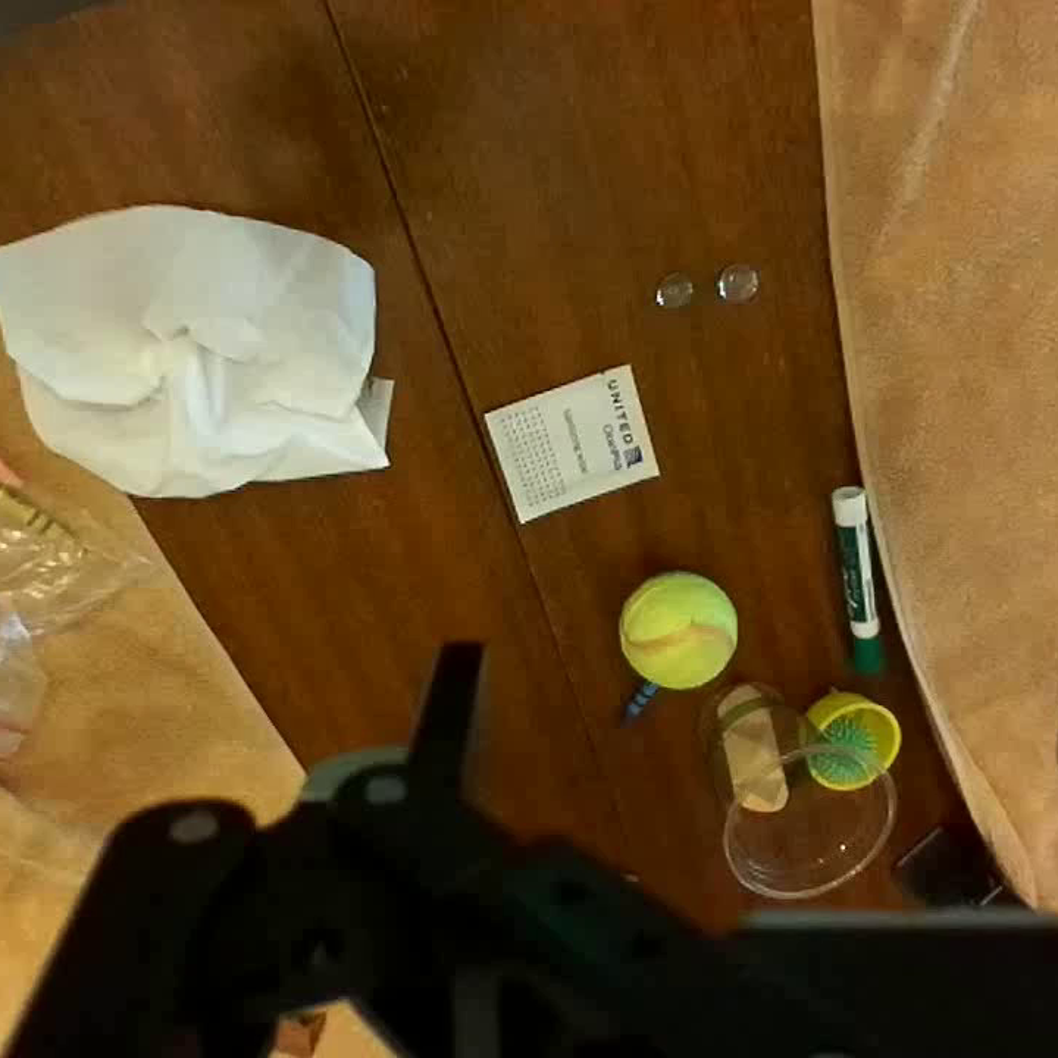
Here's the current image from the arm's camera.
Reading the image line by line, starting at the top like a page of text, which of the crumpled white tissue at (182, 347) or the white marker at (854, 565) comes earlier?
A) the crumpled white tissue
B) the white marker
A
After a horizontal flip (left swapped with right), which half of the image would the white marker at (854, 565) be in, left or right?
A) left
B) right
A
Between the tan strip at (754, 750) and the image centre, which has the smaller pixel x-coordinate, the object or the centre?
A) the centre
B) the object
A
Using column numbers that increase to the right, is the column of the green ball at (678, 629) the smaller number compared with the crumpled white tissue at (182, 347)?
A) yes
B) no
B
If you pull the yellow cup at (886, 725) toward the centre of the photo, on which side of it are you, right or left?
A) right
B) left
B
